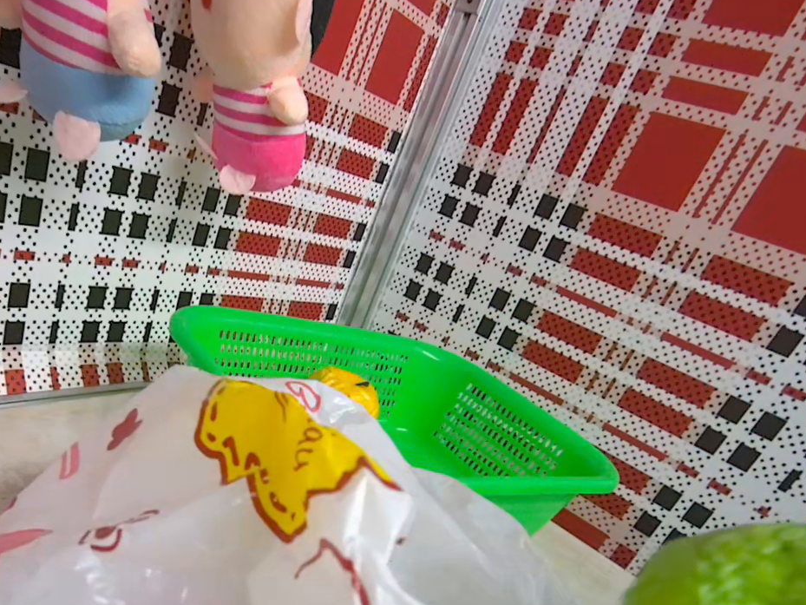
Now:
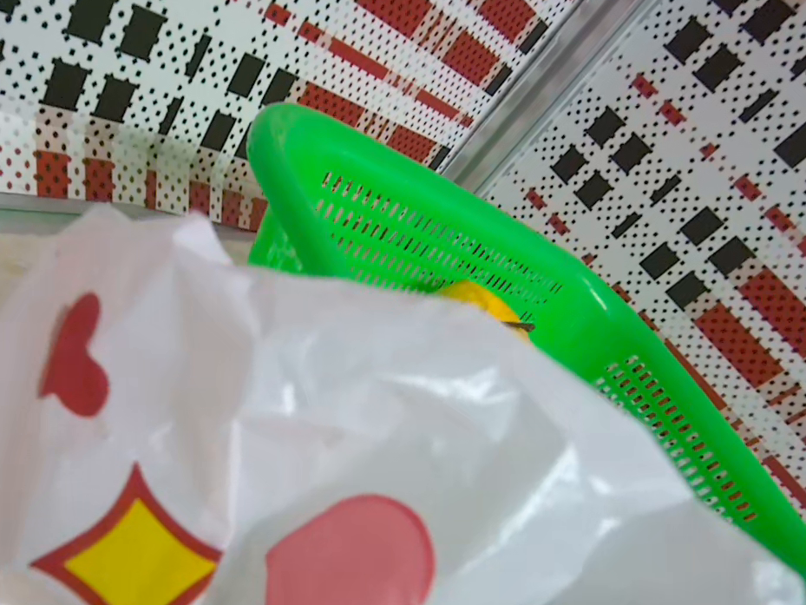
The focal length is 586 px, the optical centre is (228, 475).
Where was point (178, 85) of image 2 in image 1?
[147, 316]
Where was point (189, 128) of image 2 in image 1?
[159, 335]
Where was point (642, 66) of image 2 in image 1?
[431, 226]
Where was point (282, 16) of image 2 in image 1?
[195, 269]
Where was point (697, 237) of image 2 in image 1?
[500, 306]
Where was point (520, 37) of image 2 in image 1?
[350, 234]
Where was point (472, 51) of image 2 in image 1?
[321, 250]
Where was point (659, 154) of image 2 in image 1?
[459, 268]
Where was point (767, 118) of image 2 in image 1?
[507, 231]
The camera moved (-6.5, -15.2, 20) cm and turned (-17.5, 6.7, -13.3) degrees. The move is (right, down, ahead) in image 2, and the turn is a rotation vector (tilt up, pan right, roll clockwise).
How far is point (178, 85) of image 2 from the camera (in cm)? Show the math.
In image 1: (147, 316)
Lens distortion: small, but non-square pixels can throw off triangulation
Depth ≈ 33.1 cm
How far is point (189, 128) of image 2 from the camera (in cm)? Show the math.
In image 1: (159, 335)
Lens distortion: small, but non-square pixels can throw off triangulation
Depth ≈ 35.9 cm
